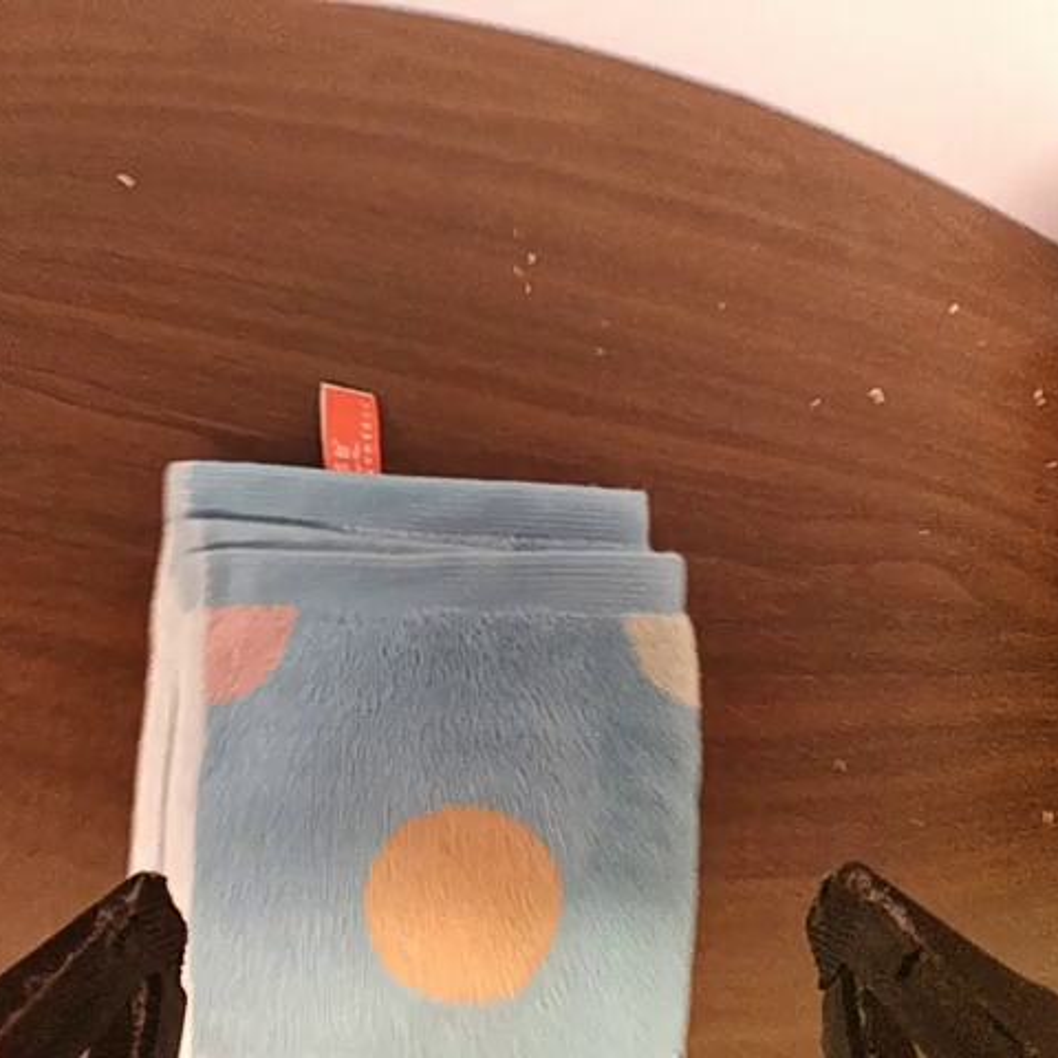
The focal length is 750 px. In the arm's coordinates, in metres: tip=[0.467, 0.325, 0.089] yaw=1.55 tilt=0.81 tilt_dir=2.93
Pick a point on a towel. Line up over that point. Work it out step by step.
Towel: pixel (417, 781)
Going straight down, the gripper lands at: (443, 881)
Error right in the picture ~ -0.006 m
Error up in the picture ~ 0.022 m
Picture right, in the arm's axes = (cos(yaw), sin(yaw)) = (cos(1.55), sin(1.55)) = (0.021, 1.000)
Picture up, in the arm's axes = (-sin(yaw), cos(yaw)) = (-1.000, 0.021)
Move = error right * picture right + error up * picture up = -0.006 * (0.021, 1.000) + 0.022 * (-1.000, 0.021) = (-0.022, -0.006) m
Goal = tip + move = (0.467, 0.325) + (-0.022, -0.006) = (0.445, 0.319) m
Distance to move = sqrt((-0.022)**2 + (-0.006)**2) = 0.023 m
Already lined up (within 0.02 m)? 0.023 >= 0.02, so no
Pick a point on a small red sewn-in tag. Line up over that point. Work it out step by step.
Small red sewn-in tag: pixel (349, 408)
Going straight down, the gripper lands at: (443, 881)
Error right in the picture ~ -0.025 m
Error up in the picture ~ 0.119 m
Picture right, in the arm's axes = (cos(yaw), sin(yaw)) = (cos(1.55), sin(1.55)) = (0.021, 1.000)
Picture up, in the arm's axes = (-sin(yaw), cos(yaw)) = (-1.000, 0.021)
Move = error right * picture right + error up * picture up = -0.025 * (0.021, 1.000) + 0.119 * (-1.000, 0.021) = (-0.120, -0.023) m
Goal = tip + move = (0.467, 0.325) + (-0.120, -0.023) = (0.347, 0.302) m
Distance to move = sqrt((-0.120)**2 + (-0.023)**2) = 0.122 m
Already lined up (within 0.02 m)? 0.122 >= 0.02, so no
